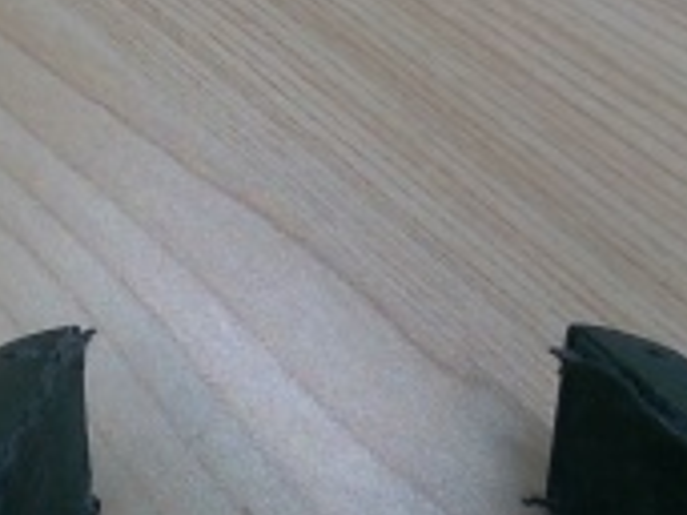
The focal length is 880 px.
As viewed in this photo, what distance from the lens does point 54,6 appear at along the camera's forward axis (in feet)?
0.49

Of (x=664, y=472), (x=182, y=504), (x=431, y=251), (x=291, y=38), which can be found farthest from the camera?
(x=291, y=38)

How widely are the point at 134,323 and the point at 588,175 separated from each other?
70 mm

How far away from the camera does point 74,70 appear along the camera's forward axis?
0.469ft

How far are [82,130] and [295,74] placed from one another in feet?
0.12

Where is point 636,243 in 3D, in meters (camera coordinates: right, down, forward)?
(0.041, -0.002, 0.129)

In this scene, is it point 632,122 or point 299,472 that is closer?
point 299,472

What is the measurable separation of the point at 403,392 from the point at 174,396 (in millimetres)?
30

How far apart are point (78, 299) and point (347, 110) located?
51mm

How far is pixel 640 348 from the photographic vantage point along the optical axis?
0.286ft

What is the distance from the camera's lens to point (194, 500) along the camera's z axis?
0.10m

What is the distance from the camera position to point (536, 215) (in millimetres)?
131

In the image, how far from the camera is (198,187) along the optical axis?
13.1 centimetres

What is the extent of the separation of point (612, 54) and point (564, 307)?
0.05 metres

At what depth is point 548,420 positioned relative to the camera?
0.372ft

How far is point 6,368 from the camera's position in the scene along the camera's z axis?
79 millimetres

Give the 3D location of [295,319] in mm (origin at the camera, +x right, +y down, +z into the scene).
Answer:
(-7, 9, 120)

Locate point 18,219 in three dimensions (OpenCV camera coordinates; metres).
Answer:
(-0.048, -0.006, 0.127)

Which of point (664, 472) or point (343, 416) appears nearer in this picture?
point (664, 472)

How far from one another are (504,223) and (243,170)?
0.04 metres

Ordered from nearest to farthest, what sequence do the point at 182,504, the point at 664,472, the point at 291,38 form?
the point at 664,472, the point at 182,504, the point at 291,38

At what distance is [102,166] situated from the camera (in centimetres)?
13.2

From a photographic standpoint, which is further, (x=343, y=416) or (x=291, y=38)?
(x=291, y=38)
